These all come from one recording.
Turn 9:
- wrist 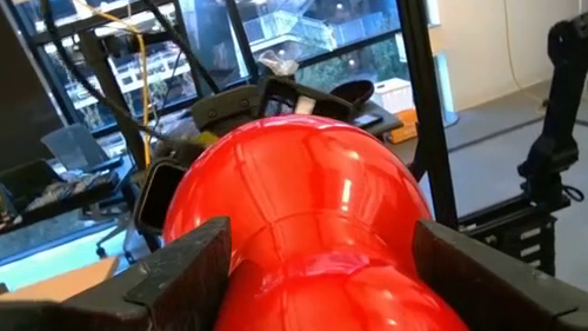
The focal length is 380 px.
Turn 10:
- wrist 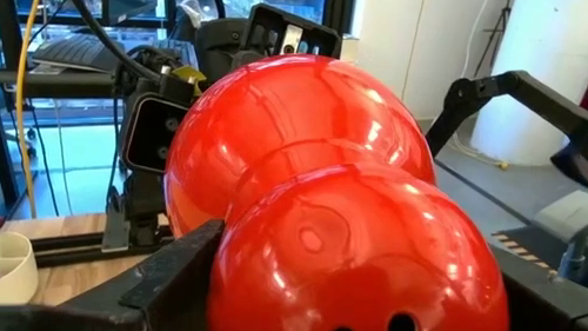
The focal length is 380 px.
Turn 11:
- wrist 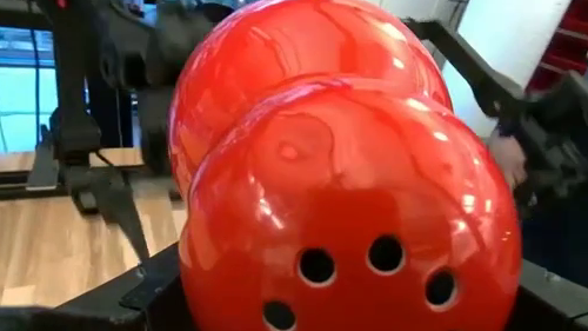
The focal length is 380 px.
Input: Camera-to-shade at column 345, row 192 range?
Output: 5.8 cm
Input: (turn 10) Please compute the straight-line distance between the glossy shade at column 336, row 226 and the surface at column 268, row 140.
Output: 5.4 cm
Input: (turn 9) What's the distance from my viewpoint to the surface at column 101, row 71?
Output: 99.8 cm
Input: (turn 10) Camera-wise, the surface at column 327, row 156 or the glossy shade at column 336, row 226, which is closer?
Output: the glossy shade at column 336, row 226
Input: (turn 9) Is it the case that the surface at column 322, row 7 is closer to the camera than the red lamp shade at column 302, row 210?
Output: nope
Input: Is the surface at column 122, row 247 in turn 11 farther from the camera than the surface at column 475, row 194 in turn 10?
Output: nope
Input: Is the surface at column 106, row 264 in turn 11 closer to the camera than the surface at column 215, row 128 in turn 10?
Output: nope
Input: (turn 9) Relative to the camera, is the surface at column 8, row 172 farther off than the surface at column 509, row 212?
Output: yep
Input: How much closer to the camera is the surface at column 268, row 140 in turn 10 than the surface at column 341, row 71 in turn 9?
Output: 314.6 cm
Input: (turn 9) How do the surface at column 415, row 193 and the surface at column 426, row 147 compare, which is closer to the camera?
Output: the surface at column 415, row 193
